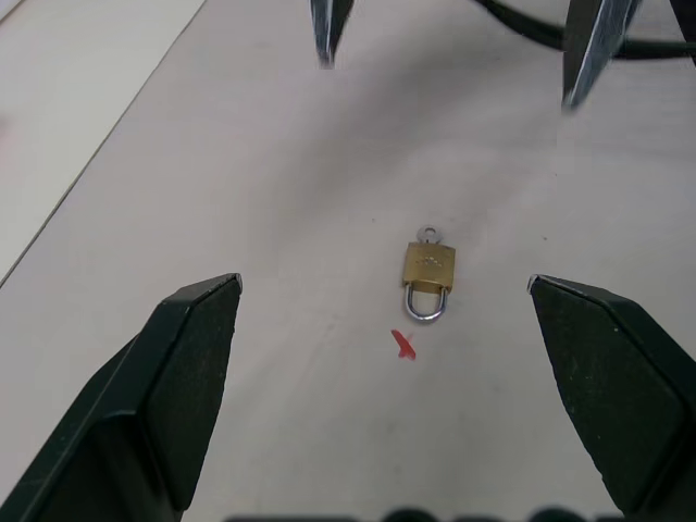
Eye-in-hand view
Operator: What's the range from the camera to the tiny red scrap at (404, 345)? Measure in cm. Roughly is fine.
Robot: The depth is 18 cm.
Operator: camera to the key at (430, 234) distance pls
Measure in cm. Roughly is fine.
Robot: Around 21 cm.
Operator: What's the camera's distance to point (423, 365)? Measure in cm. Roughly is fine.
Robot: I'd say 18 cm.
